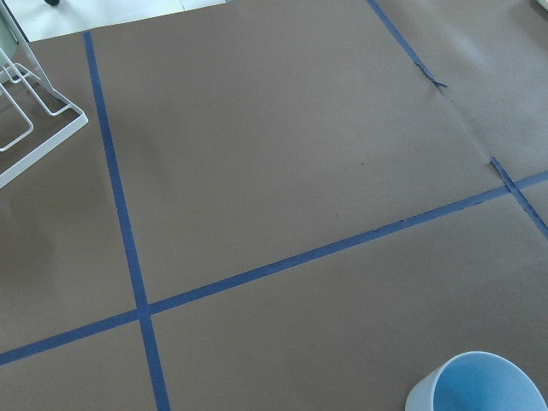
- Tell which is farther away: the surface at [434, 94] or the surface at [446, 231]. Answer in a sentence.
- Between the surface at [434, 94] and the surface at [446, 231], the object deeper in the scene is the surface at [434, 94].
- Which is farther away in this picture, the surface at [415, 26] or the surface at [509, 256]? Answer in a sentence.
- Given the surface at [415, 26] and the surface at [509, 256], the farther one from the lens is the surface at [415, 26].
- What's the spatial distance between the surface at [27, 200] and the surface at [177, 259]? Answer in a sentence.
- As the crow flies, the surface at [27, 200] to the surface at [177, 259] is 17 centimeters.
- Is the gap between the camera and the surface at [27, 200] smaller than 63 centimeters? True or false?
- True
